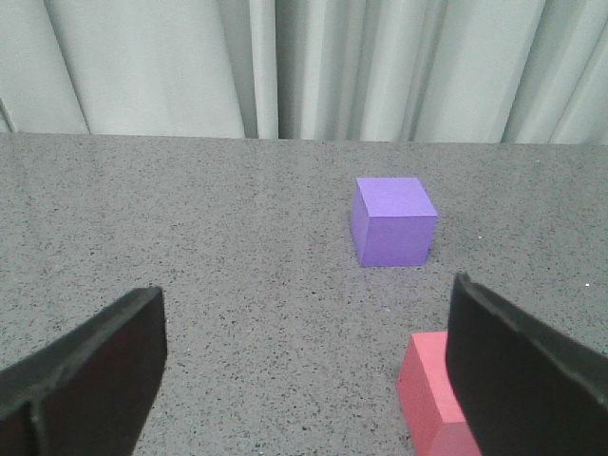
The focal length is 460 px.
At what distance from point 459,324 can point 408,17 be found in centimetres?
51.6

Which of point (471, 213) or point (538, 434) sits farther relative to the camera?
point (471, 213)

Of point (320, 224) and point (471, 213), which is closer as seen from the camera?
point (320, 224)

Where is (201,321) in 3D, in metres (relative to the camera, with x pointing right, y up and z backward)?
(-0.082, -0.091, -0.372)

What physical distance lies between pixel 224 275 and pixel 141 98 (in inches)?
11.40

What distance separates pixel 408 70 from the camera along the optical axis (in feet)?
1.940

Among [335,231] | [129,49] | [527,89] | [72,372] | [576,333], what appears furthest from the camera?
[527,89]

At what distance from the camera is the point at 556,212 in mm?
519

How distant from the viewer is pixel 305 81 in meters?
0.600

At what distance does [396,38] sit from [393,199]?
0.798 ft

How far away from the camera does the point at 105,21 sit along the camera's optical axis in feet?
1.744

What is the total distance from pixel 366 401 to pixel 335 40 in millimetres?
420

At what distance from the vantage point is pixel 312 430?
30.7cm

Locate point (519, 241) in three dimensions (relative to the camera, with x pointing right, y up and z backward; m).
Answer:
(0.216, -0.035, -0.474)

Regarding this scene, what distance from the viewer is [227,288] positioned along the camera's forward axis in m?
0.402

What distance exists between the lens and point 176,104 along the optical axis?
0.586 meters

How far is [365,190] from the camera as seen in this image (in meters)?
0.428

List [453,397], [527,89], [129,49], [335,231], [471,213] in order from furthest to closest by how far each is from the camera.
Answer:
1. [527,89]
2. [129,49]
3. [471,213]
4. [335,231]
5. [453,397]

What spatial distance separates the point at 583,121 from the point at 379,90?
284 millimetres

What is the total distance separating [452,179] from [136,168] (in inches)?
14.72

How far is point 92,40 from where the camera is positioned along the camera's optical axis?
54.3 centimetres

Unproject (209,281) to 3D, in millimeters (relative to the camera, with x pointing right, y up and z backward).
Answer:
(-83, -65, -407)
